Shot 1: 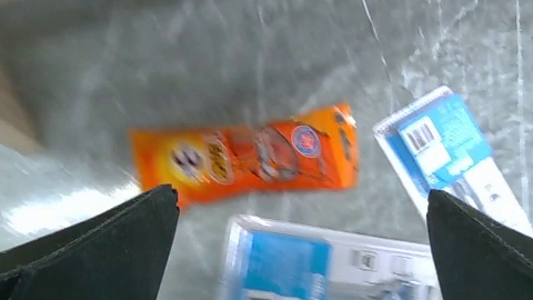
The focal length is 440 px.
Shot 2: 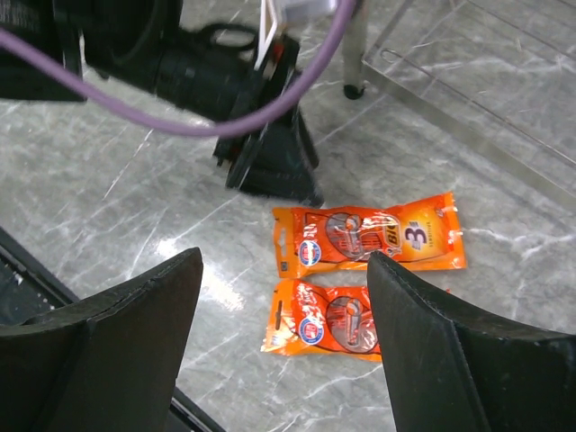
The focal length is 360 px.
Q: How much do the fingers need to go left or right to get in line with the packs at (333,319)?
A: Right 4.2 cm.
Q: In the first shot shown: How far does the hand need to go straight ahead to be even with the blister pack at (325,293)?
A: About 4.9 cm.
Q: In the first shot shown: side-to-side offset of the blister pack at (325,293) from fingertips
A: Right 1.1 cm.
